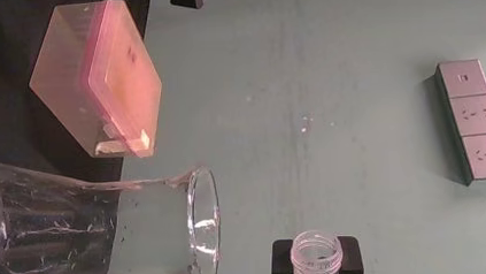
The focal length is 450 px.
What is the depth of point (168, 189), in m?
0.149
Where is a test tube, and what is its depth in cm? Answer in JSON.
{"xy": [315, 249], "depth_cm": 15.2}
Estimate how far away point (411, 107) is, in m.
0.896
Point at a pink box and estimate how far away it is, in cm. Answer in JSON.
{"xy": [95, 78], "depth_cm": 31.9}
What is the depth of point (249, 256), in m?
0.750
